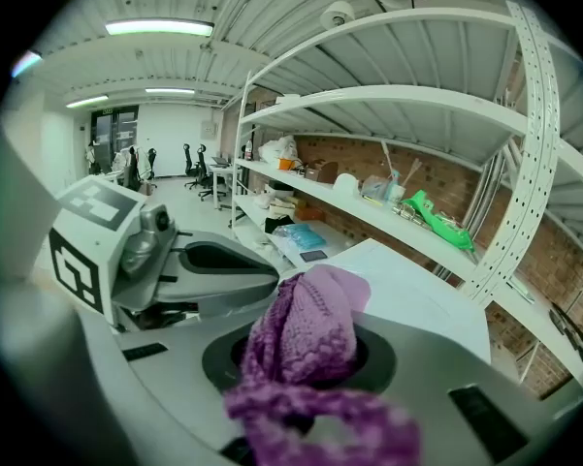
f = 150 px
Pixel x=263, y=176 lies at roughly 232.9 cm from the camera.
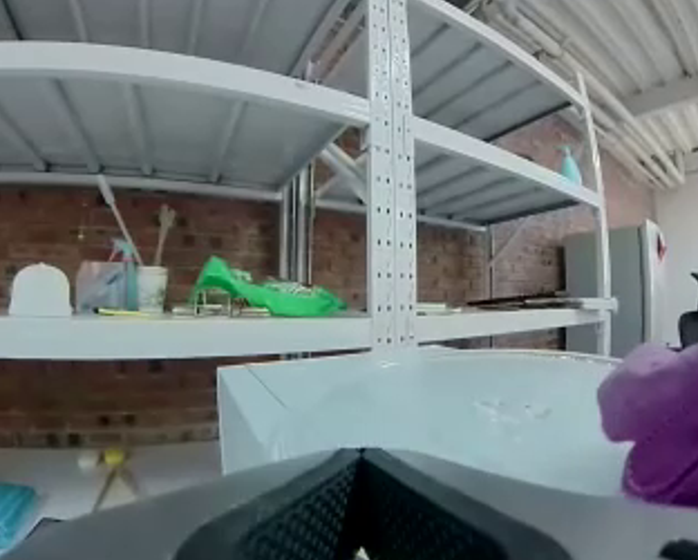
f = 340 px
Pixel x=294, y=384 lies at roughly 28.5 cm from the camera.
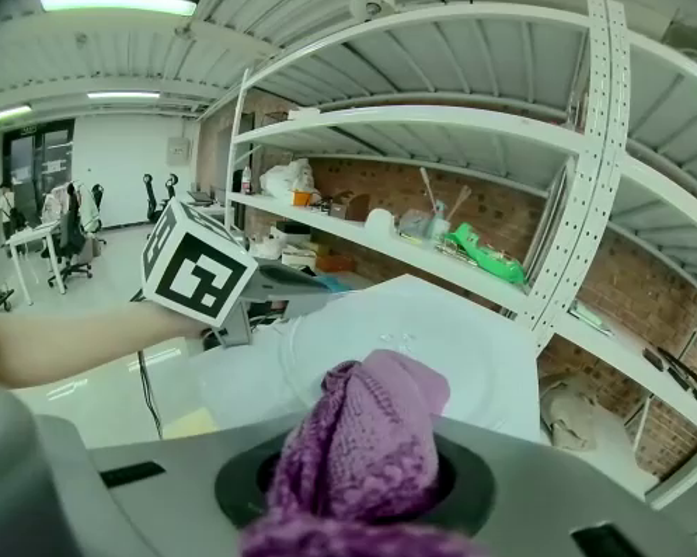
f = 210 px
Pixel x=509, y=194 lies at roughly 88.9 cm from the camera.
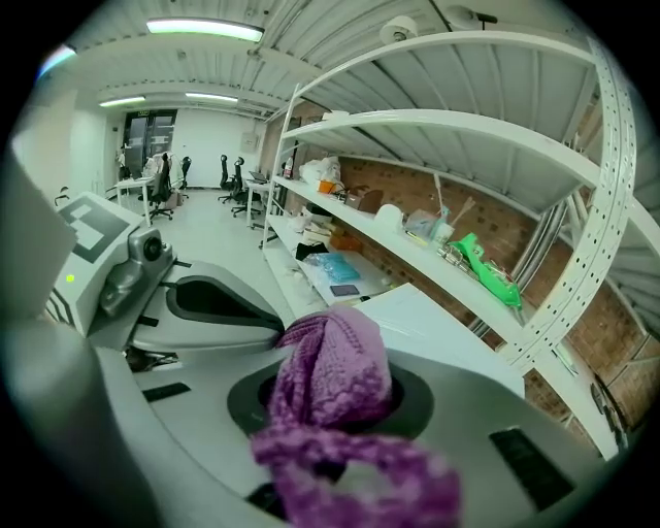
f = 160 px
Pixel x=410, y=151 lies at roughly 71.7 cm from the camera.
